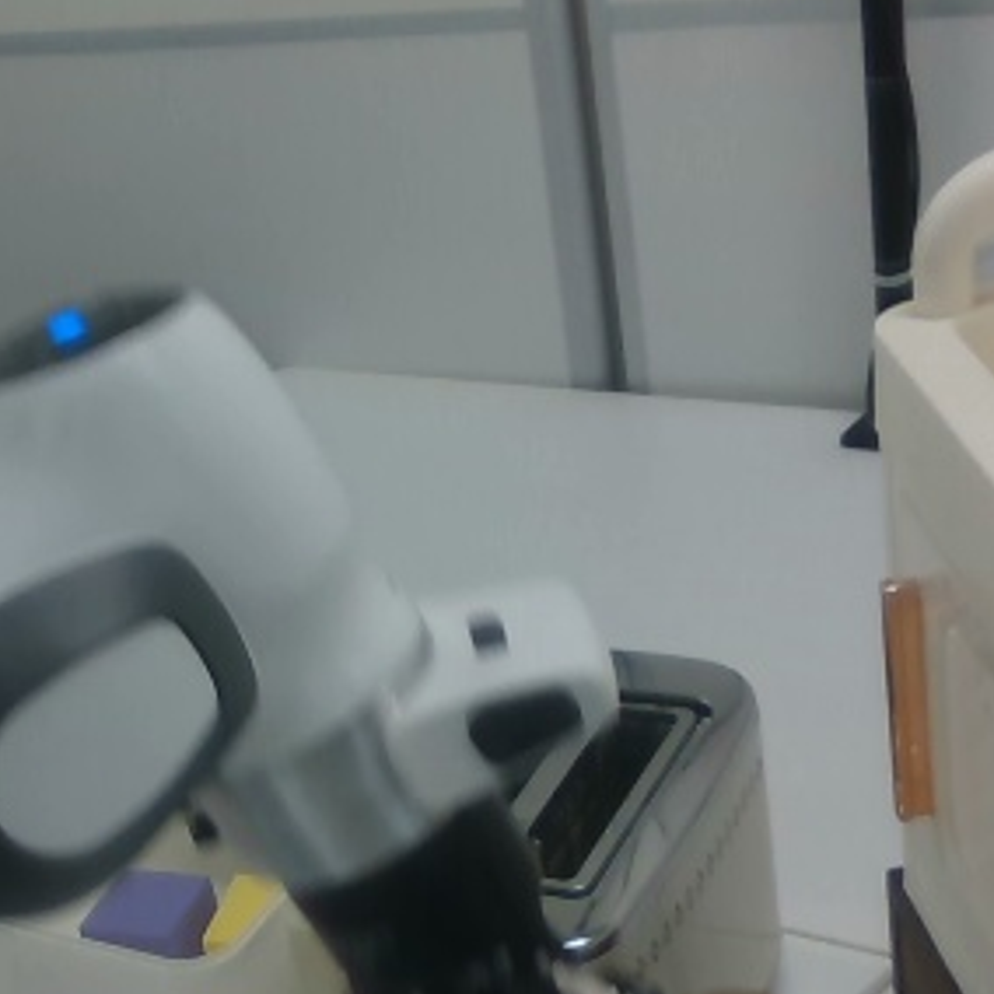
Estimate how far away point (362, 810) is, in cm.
61.6
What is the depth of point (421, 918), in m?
0.644
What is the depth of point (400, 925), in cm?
64.5
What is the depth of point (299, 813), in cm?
61.7
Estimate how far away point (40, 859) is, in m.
0.550
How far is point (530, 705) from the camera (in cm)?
61.1
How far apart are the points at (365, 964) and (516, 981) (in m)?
0.048
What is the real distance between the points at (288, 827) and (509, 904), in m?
0.080
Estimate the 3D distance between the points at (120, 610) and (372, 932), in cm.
15.5
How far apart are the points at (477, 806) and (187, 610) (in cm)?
13.2
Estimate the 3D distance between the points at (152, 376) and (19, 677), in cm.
8.8
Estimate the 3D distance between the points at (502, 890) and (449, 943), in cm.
2.3
